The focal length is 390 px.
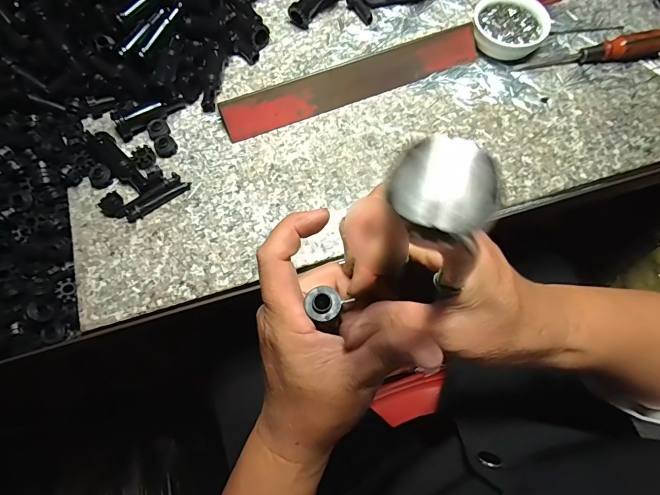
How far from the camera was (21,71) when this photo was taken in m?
0.35

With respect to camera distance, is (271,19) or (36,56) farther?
(271,19)

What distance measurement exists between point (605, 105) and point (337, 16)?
0.946 feet

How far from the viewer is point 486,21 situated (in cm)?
41.3

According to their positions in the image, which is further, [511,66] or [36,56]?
[511,66]

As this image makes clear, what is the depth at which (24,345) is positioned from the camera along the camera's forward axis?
1.024ft

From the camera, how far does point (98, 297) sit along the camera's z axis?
0.32 meters

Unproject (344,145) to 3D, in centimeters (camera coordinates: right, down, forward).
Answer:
(1.3, -9.6, 37.1)

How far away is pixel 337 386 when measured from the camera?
0.648 feet

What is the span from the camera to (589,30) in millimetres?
421

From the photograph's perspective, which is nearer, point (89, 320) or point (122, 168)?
point (89, 320)

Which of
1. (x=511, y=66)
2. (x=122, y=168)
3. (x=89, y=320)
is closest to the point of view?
(x=89, y=320)

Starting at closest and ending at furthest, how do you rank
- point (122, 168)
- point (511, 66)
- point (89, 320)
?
point (89, 320)
point (122, 168)
point (511, 66)

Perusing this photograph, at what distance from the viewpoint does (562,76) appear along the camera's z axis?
0.40 meters

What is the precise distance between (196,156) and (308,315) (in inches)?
9.23

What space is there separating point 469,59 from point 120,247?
1.252ft

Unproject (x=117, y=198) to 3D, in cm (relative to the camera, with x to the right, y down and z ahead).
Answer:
(-18.3, -4.2, 33.8)

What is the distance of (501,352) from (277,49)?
369mm

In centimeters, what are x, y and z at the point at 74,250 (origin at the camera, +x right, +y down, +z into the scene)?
(-21.6, 0.2, 32.9)

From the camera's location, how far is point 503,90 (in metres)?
0.39

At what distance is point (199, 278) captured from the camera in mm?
320

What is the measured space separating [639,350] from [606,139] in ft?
0.76

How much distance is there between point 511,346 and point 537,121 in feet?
0.91
